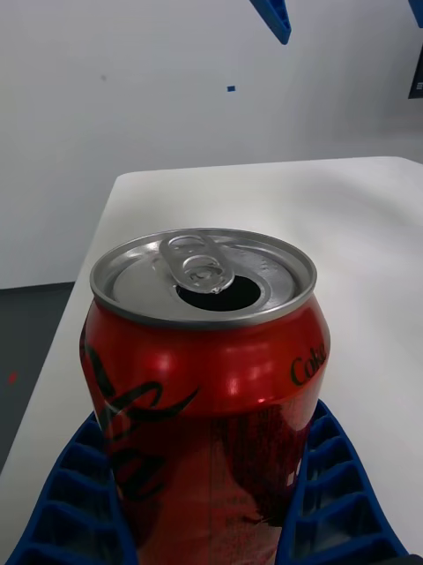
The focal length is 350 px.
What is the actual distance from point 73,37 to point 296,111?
88.6cm

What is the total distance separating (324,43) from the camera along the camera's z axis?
4.152 ft

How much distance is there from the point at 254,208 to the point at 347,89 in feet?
3.919

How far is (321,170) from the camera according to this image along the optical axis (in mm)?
681

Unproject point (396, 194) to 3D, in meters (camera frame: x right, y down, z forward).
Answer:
(0.297, -0.143, 0.542)

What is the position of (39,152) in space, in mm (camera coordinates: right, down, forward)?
(-733, -577, 1491)

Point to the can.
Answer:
(211, 371)

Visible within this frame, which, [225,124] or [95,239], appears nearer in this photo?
[95,239]

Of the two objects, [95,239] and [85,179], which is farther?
[85,179]

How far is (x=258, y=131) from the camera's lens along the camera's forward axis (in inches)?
57.53

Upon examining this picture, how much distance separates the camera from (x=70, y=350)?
250 millimetres

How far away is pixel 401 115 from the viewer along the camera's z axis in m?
1.429

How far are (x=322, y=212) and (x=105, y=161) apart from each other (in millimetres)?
1295

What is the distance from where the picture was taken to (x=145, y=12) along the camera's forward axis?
3.930 ft

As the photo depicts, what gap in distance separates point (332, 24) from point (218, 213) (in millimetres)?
1205

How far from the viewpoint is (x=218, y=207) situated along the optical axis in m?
0.501

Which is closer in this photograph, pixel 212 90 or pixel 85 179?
pixel 212 90

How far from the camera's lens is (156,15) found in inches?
47.34
